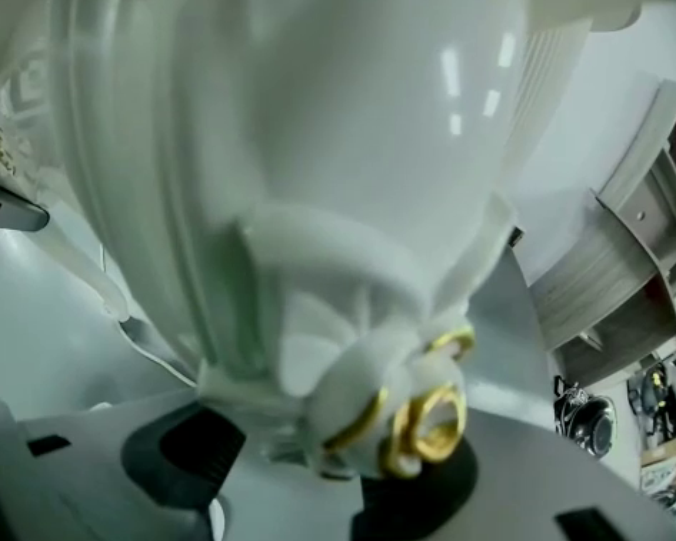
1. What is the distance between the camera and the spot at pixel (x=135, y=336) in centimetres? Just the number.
28.5
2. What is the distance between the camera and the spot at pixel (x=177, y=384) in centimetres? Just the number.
26.4
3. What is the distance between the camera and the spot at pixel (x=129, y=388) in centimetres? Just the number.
22.5
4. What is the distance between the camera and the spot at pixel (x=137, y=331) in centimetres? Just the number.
29.4
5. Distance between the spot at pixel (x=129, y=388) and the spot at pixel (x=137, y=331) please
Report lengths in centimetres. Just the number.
11.4
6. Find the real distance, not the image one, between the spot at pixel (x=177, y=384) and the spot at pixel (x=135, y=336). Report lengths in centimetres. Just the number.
13.8
